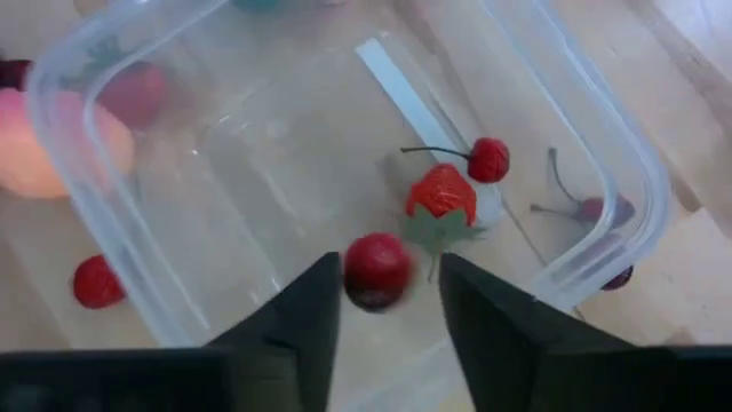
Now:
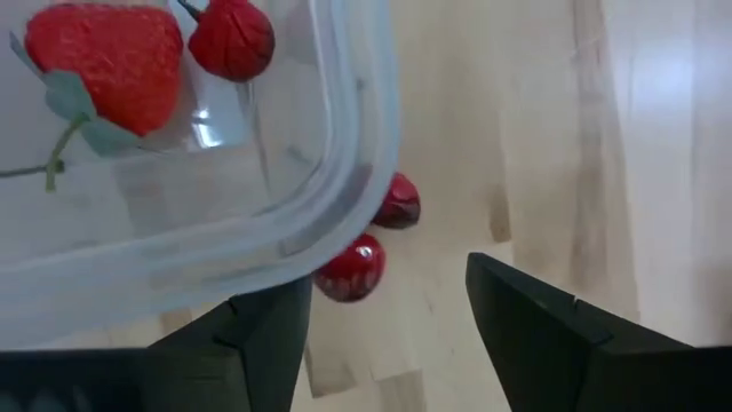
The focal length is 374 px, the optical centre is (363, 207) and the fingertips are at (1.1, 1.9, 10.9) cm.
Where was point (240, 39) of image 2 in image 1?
[501, 158]
